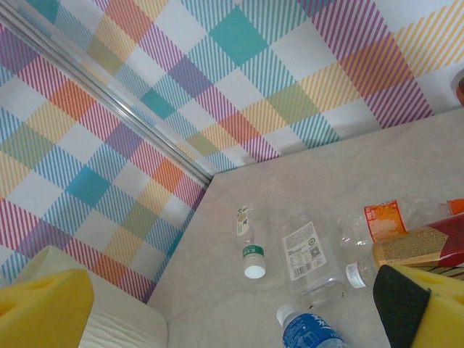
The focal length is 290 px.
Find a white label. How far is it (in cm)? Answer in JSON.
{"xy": [301, 246], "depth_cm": 44.3}
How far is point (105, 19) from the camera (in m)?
0.628
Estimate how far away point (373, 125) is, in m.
0.561
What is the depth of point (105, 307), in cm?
52.3
